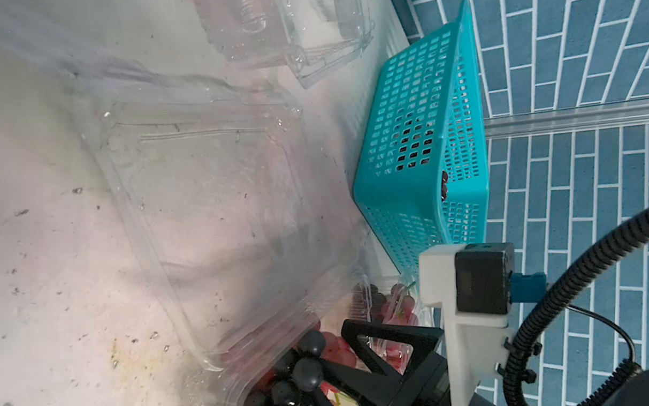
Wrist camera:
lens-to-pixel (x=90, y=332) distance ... 6.7 inches
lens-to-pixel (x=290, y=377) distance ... 9.0 inches
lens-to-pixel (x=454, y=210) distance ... 25.5 inches
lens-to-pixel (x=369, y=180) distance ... 15.1 inches
